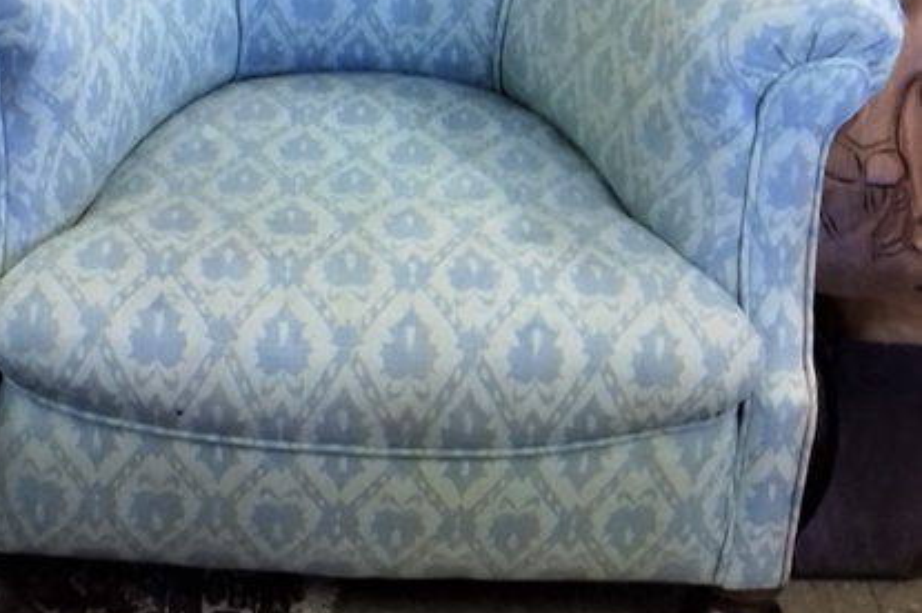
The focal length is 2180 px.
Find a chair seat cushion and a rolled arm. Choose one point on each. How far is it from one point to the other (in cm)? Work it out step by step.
Chair seat cushion: pixel (365, 280), depth: about 164.4 cm
Rolled arm: pixel (703, 69), depth: about 163.4 cm
Difference across the image: about 29.8 cm
Depth difference = 164.4 - 163.4 = 1.0 cm
Straight-line distance = sqrt(difference across the image^2 + depth difference^2) = sqrt(29.8^2 + 1.0^2) = 29.8 cm
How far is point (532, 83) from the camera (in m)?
1.90
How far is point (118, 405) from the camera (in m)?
1.63
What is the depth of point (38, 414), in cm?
165.4
